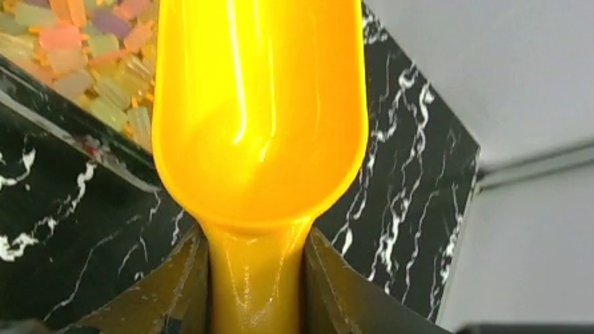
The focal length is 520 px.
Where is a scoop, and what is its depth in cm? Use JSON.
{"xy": [261, 107], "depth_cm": 16.0}
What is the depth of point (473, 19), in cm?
59.1
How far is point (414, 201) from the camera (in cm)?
59.3
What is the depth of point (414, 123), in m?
0.632
